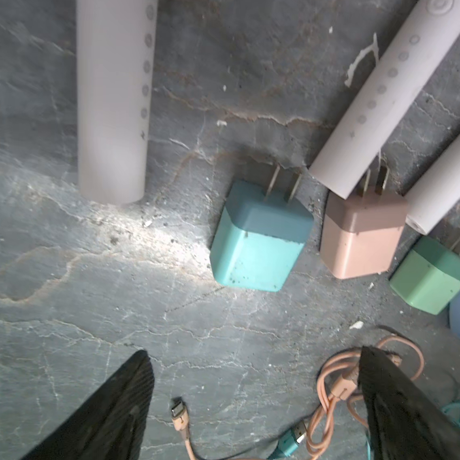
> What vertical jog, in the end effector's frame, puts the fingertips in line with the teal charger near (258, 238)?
up: 2.0 centimeters
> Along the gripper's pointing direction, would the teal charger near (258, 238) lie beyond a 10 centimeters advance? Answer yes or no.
no
